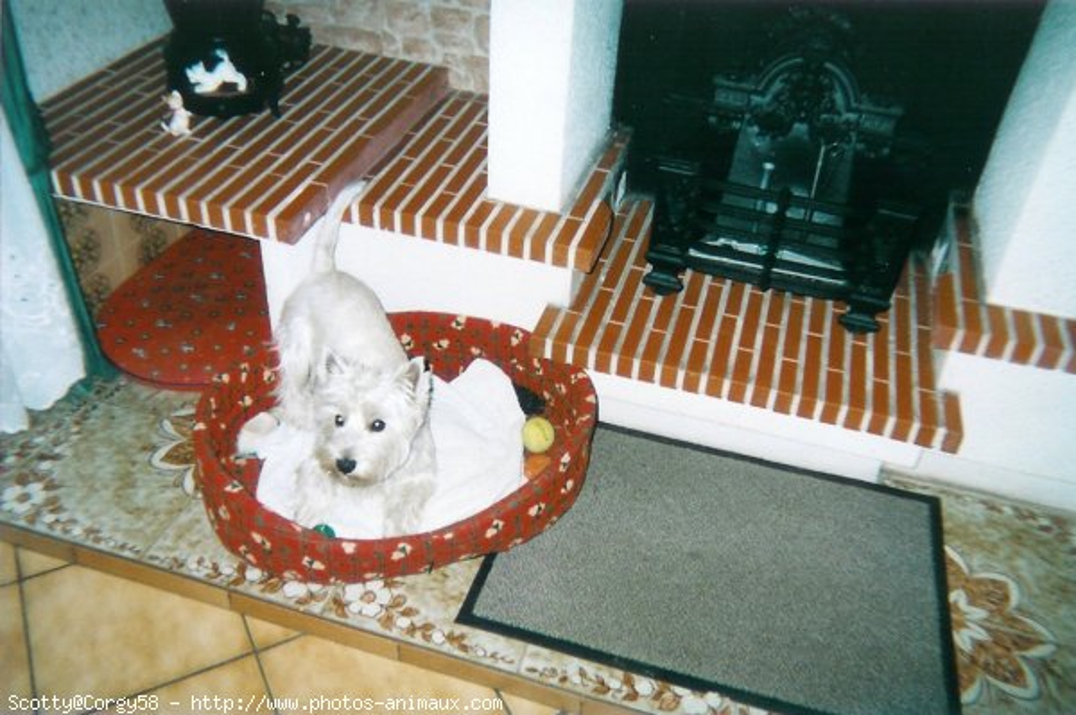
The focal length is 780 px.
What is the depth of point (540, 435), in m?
3.184
